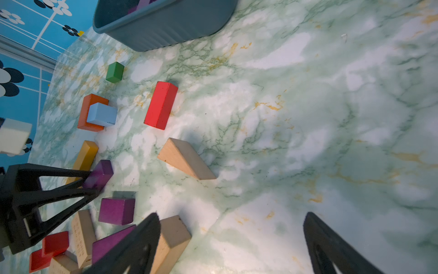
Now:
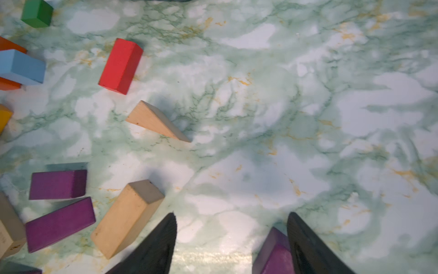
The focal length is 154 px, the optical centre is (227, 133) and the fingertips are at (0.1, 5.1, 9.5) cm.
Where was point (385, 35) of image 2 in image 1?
out of view
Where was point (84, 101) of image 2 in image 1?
[136, 137]
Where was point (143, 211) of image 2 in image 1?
[167, 254]
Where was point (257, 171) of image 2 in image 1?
[295, 223]
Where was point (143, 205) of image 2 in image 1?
[167, 248]
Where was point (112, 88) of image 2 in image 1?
[152, 125]
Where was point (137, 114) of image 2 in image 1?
[165, 152]
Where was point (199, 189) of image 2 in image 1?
[225, 235]
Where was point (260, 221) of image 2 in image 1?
out of view
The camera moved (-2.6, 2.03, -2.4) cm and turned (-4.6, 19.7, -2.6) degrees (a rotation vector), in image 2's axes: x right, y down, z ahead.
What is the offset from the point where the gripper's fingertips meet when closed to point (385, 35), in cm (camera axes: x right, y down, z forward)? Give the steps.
Match in image 1: out of view, so can't triangulate
Depth by eye ≈ 16.8 cm
Right of the camera ≈ 17.4 cm
Down from the camera ≈ -10.2 cm
Offset = (right, down, depth) - fingertips = (17.4, -10.2, 16.8) - (0.1, 5.1, 9.5) = (17.3, -15.3, 7.3) cm
Would the fingertips close on that exact spot? no
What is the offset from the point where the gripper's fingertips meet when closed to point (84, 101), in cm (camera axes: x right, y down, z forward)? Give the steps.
Match in image 1: (136, 137)
Lens distortion: small
Corrected for the turn = (136, 137) rotated by (4.6, -19.7, 2.6) degrees = (41, 117)
Disparity in x = 41 - 84 = -43 px
Pixels from centre = 41 - 227 = -186 px
Depth = (focal length · move right - pixels from centre · move ahead) / disparity = (154 · (-2.6) - (-186) · (-2.4)) / (-43) = (-400.4 - 446.4) / (-43) = -846.8 / (-43) = 19.7 cm
Right of the camera ≈ -18.5 cm
Down from the camera ≈ -3.8 cm
Offset = (right, down, depth) - fingertips = (-18.5, -3.8, 19.7) - (0.1, 5.1, 9.5) = (-18.6, -8.9, 10.2) cm
Would the fingertips close on that exact spot? no
